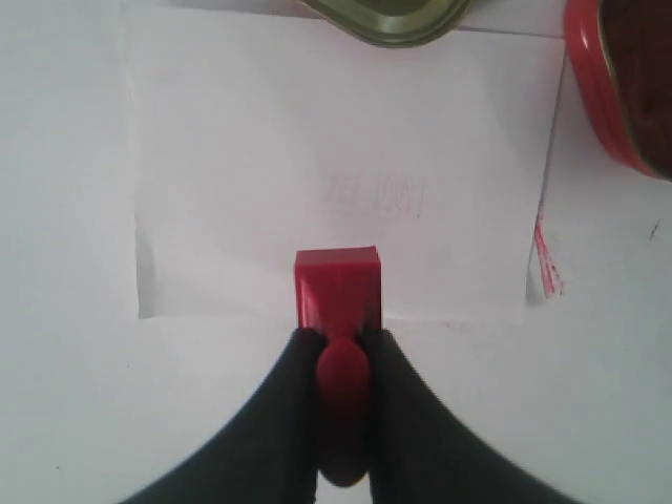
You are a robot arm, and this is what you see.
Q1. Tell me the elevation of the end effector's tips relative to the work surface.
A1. 7.1 centimeters

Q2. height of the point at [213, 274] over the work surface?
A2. 0.0 centimeters

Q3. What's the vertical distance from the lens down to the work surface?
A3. 17.8 centimeters

